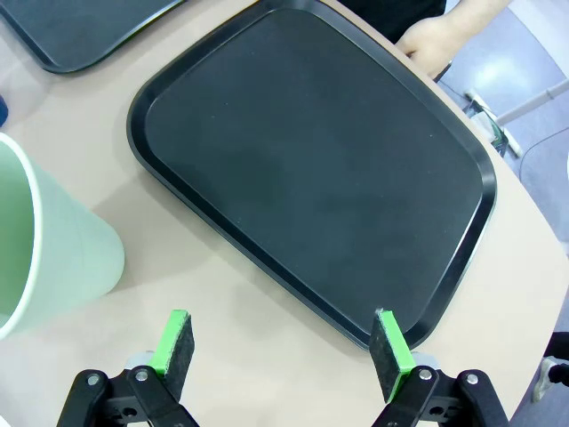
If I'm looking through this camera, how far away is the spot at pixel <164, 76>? around 10.1 inches
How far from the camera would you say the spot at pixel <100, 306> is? around 9.1 inches
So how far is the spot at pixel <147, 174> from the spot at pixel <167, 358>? around 7.7 inches
